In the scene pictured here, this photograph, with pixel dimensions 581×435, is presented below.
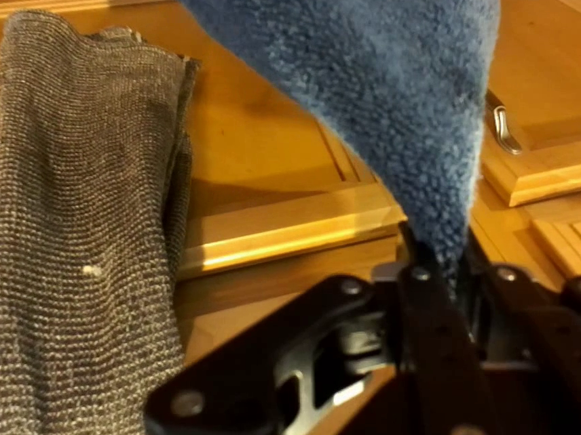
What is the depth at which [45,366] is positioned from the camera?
22.7cm

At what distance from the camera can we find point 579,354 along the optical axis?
0.085 metres

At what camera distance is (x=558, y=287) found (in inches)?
11.74

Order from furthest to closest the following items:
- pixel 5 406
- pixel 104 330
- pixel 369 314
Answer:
pixel 104 330 → pixel 5 406 → pixel 369 314

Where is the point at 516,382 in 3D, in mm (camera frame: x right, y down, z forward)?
(42, 31, 88)

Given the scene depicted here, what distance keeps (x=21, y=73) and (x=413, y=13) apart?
291 mm

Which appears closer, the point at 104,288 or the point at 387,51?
the point at 387,51

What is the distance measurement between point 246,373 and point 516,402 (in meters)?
0.048

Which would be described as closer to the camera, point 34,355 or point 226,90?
point 34,355

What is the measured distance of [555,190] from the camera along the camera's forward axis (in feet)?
1.143

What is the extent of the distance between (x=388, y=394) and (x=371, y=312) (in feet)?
0.104

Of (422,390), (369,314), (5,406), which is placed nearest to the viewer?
(422,390)

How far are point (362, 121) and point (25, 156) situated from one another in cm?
22.5

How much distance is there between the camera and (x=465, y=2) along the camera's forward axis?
148 mm

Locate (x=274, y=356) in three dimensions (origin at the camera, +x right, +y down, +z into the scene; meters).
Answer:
(-0.003, 0.027, 0.096)

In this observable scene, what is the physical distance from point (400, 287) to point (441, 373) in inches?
1.49

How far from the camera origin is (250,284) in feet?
0.994

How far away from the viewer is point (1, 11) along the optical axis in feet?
2.242

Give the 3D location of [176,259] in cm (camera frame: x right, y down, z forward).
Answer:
(-6.6, 2.5, 30.1)

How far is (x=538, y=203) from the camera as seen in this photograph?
34.4cm

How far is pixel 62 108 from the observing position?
1.136 feet

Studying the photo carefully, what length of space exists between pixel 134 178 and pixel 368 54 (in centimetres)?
18.1

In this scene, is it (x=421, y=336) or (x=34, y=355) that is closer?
(x=421, y=336)
